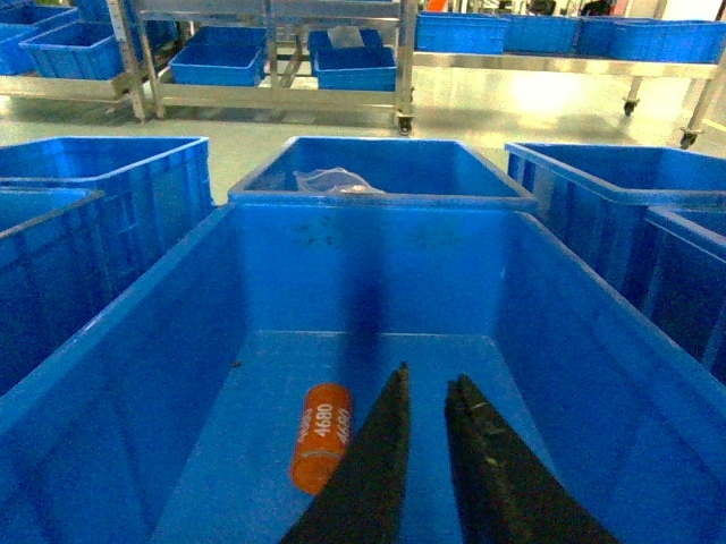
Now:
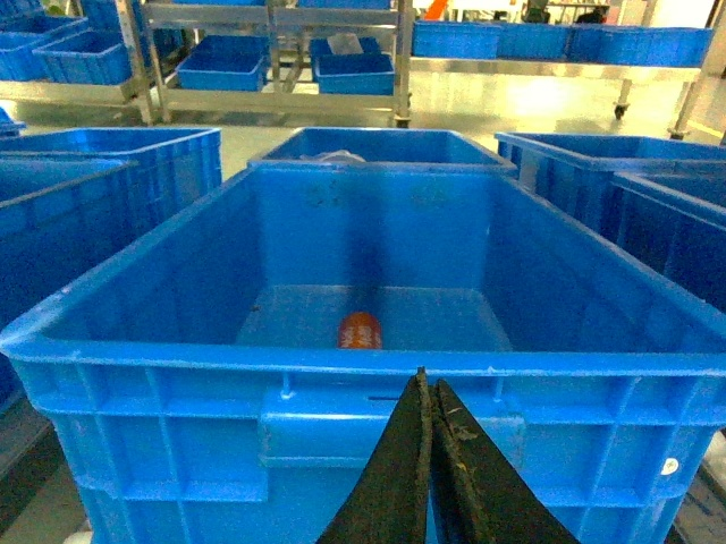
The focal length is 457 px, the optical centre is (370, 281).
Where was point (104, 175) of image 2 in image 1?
[62, 213]
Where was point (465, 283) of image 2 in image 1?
[476, 330]
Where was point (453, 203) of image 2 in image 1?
[463, 242]
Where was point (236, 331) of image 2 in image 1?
[212, 398]
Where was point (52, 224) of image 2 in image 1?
out of view
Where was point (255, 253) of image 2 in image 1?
[237, 300]
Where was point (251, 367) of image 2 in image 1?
out of view
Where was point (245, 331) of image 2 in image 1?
[223, 398]
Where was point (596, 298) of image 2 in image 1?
[653, 416]
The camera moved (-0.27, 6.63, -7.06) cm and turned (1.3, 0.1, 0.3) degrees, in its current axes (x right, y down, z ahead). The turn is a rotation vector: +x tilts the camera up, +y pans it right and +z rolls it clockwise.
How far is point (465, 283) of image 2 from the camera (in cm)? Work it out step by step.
Same point in image 1: (476, 330)
Lens distortion: small
Without the rotation = (476, 330) rotated by (-1.3, -0.1, -0.3) degrees = (476, 340)
Disparity in y = 340 - 283 = 57 px
Pixels from centre = 340 - 281 = 59 px
Depth = (focal length * move down - pixels from centre * move ahead) / disparity = (457 * 6.63 - 59 * (-7.06)) / 57 = (3029.91 - (-416.54)) / 57 = 3446.45 / 57 = 60.5 cm
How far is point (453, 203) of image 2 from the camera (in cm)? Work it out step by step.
Same point in image 1: (463, 242)
Lens distortion: small
Without the rotation = (463, 242) rotated by (-1.3, -0.1, -0.3) degrees = (462, 252)
Disparity in y = 252 - 203 = 49 px
Pixels from centre = 252 - 281 = -29 px
Depth = (focal length * move down - pixels from centre * move ahead) / disparity = (457 * 6.63 - (-29) * (-7.06)) / 49 = (3029.91 - 204.74) / 49 = 2825.17 / 49 = 57.7 cm
